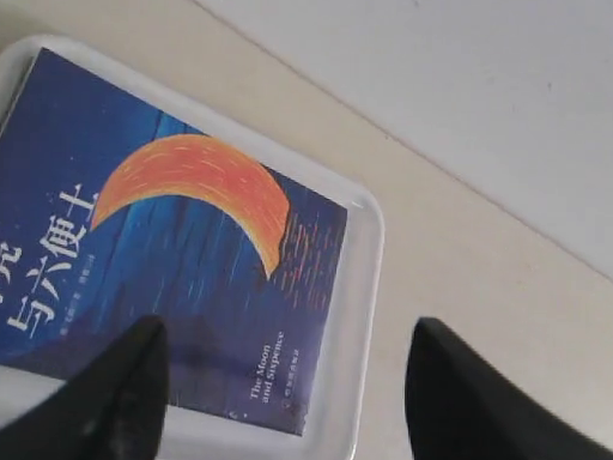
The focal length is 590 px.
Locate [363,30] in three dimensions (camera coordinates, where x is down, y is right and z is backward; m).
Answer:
(-0.120, 0.034, -0.351)

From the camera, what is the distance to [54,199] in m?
0.28

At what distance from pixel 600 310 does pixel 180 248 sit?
461mm

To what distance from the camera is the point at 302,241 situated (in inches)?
14.40

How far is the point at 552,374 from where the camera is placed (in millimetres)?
530

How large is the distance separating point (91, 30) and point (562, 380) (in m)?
0.47

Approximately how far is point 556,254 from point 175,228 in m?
0.40

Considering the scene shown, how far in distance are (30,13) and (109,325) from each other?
162 mm

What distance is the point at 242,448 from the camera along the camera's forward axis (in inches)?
13.10

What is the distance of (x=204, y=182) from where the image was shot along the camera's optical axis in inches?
12.90

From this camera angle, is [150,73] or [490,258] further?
[490,258]

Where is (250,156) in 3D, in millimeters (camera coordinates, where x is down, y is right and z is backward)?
(-44, -33, -352)

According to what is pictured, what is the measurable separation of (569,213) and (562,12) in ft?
0.81

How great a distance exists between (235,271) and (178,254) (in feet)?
0.12

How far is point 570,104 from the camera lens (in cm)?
37.0

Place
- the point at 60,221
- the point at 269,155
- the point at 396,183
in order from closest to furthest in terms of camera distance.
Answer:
1. the point at 60,221
2. the point at 269,155
3. the point at 396,183

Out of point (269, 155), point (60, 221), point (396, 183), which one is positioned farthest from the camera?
point (396, 183)

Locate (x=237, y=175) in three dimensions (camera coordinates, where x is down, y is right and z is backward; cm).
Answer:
(-3.2, -4.0, -34.2)

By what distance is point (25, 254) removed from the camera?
0.27m

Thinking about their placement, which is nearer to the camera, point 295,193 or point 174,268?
point 174,268

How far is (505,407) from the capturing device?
0.284 feet

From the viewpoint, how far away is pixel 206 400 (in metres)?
0.31

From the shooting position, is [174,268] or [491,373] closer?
[491,373]
